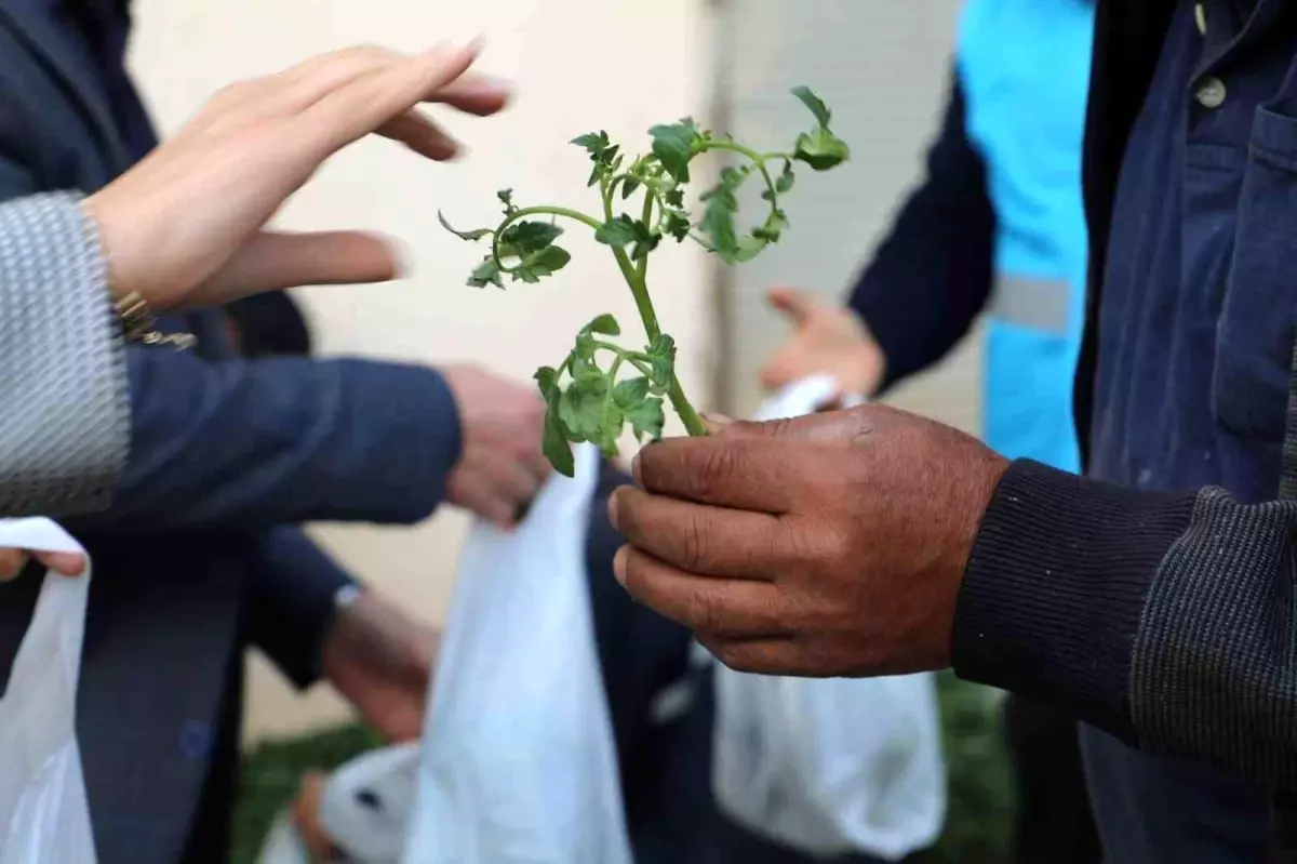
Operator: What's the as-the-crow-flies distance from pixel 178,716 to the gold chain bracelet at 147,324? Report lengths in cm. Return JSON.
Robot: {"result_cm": 27.7}
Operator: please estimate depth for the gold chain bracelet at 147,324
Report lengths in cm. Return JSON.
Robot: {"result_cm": 86.1}
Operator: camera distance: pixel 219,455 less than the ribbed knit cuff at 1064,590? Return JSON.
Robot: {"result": false}
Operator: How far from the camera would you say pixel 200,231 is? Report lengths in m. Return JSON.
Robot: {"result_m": 0.856}
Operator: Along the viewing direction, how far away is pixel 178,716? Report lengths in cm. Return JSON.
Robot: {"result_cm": 105.7}
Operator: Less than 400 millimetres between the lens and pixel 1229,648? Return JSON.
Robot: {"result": false}
